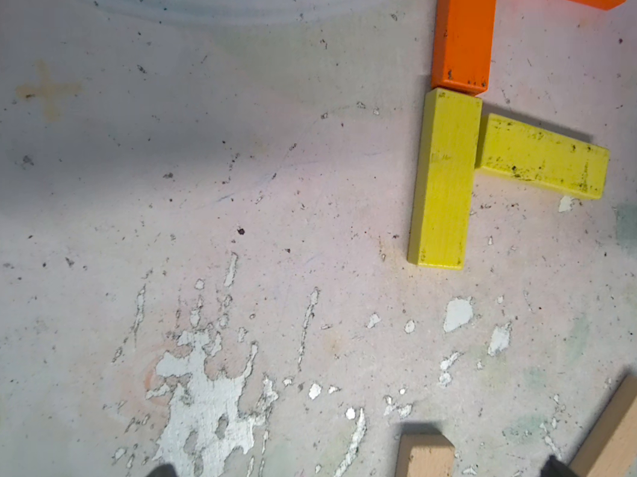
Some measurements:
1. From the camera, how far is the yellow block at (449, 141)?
21.8cm
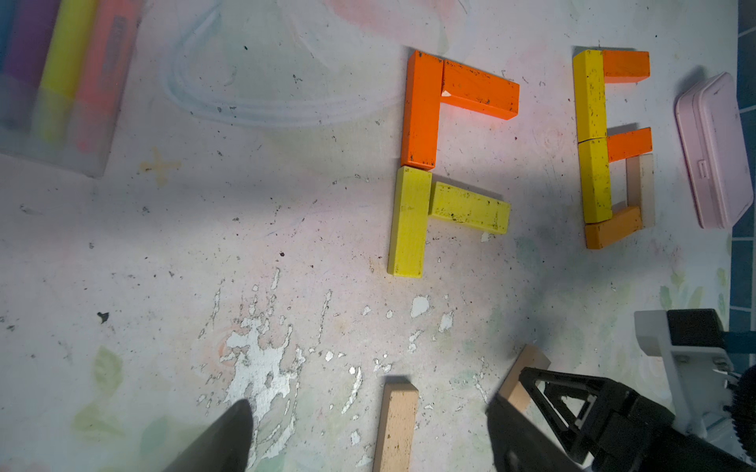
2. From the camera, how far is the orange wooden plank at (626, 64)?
31.6cm
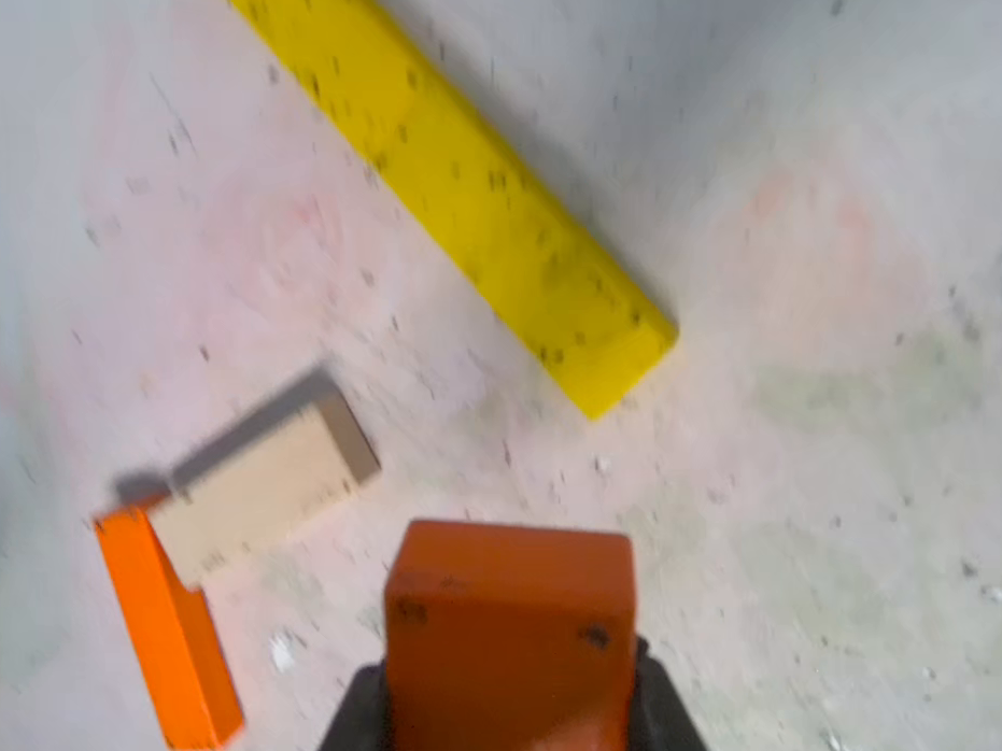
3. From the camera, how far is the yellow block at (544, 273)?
18.5cm
